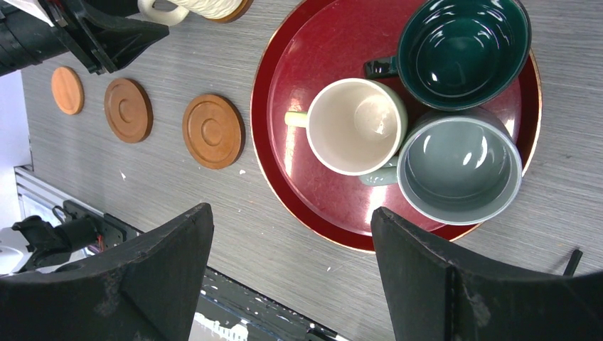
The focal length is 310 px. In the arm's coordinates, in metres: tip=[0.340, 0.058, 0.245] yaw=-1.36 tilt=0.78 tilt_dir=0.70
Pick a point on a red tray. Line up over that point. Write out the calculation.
Red tray: pixel (338, 33)
Spot straight below the gripper: (359, 165)
Error right in the picture ≈ -0.052 m
Error up in the picture ≈ 0.132 m
Picture right, in the arm's axes = (cos(yaw), sin(yaw)) = (cos(-1.36), sin(-1.36)) = (0.209, -0.978)
Picture up, in the arm's axes = (-sin(yaw), cos(yaw)) = (0.978, 0.209)
Move = error right × picture right + error up × picture up = -0.052 × (0.209, -0.978) + 0.132 × (0.978, 0.209) = (0.118, 0.078) m
New position = tip + move = (0.340, 0.058) + (0.118, 0.078) = (0.458, 0.136) m
Distance to move = √(0.118² + 0.078²) = 0.141 m
Lined up already (within 0.02 m)? 0.141 ≥ 0.02, so no
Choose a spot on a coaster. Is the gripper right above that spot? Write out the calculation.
Coaster: pixel (212, 121)
Spot straight below the gripper: (359, 165)
Error right in the picture ≈ -0.241 m
Error up in the picture ≈ 0.032 m
Picture right, in the arm's axes = (cos(yaw), sin(yaw)) = (cos(-1.36), sin(-1.36)) = (0.209, -0.978)
Picture up, in the arm's axes = (-sin(yaw), cos(yaw)) = (0.978, 0.209)
Move = error right × picture right + error up × picture up = -0.241 × (0.209, -0.978) + 0.032 × (0.978, 0.209) = (-0.019, 0.242) m
New position = tip + move = (0.340, 0.058) + (-0.019, 0.242) = (0.321, 0.300) m
Distance to move = √((-0.019)² + 0.242²) = 0.243 m
Lined up (within 0.02 m)? 0.243 ≥ 0.02, so no
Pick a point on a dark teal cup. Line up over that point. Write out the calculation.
Dark teal cup: pixel (457, 63)
Spot straight below the gripper: (359, 165)
Error right in the picture ≈ 0.072 m
Error up in the picture ≈ 0.092 m
Picture right, in the arm's axes = (cos(yaw), sin(yaw)) = (cos(-1.36), sin(-1.36)) = (0.209, -0.978)
Picture up, in the arm's axes = (-sin(yaw), cos(yaw)) = (0.978, 0.209)
Move = error right × picture right + error up × picture up = 0.072 × (0.209, -0.978) + 0.092 × (0.978, 0.209) = (0.105, -0.051) m
New position = tip + move = (0.340, 0.058) + (0.105, -0.051) = (0.445, 0.007) m
Distance to move = √(0.105² + (-0.051)²) = 0.117 m
Lined up already (within 0.02 m)? 0.117 ≥ 0.02, so no
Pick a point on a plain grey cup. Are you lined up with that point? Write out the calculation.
Plain grey cup: pixel (455, 173)
Spot straight below the gripper: (359, 165)
Error right in the picture ≈ 0.080 m
Error up in the picture ≈ -0.017 m
Picture right, in the arm's axes = (cos(yaw), sin(yaw)) = (cos(-1.36), sin(-1.36)) = (0.209, -0.978)
Picture up, in the arm's axes = (-sin(yaw), cos(yaw)) = (0.978, 0.209)
Move = error right × picture right + error up × picture up = 0.080 × (0.209, -0.978) + (-0.017) × (0.978, 0.209) = (0.000, -0.082) m
New position = tip + move = (0.340, 0.058) + (0.000, -0.082) = (0.340, -0.024) m
Distance to move = √(0.000² + (-0.082)²) = 0.082 m
Lined up (within 0.02 m)? 0.082 ≥ 0.02, so no
